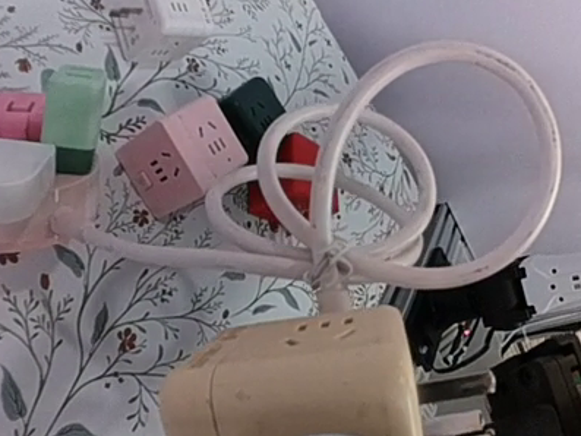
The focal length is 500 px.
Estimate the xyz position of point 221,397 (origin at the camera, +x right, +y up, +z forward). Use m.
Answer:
(-0.014, -0.036, 0.097)

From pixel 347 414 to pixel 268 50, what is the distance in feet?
1.62

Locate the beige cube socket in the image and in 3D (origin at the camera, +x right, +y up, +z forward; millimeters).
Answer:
(296,384), at (1, -33, 96)

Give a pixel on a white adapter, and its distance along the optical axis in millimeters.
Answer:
[174, 9], 350 millimeters

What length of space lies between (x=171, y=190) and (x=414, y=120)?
515 mm

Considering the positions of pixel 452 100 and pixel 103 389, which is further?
pixel 452 100

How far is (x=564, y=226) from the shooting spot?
0.75 metres

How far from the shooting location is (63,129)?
0.22 metres

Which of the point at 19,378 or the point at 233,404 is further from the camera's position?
the point at 19,378

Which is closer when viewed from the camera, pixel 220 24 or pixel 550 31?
pixel 220 24

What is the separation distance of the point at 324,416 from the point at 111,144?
0.30m

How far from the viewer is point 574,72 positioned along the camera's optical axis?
0.61 m

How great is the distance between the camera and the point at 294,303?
449mm

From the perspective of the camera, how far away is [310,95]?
22.59 inches

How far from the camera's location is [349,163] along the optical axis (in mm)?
598

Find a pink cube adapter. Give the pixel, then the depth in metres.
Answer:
[180,160], 0.318 metres

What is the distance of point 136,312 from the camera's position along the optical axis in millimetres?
323

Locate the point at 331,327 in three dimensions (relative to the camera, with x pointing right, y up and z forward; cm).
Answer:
(0.9, -2.6, 11.5)

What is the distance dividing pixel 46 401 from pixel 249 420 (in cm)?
21.8

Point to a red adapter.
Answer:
(296, 149)

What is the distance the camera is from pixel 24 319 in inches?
10.28

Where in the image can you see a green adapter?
(78,107)
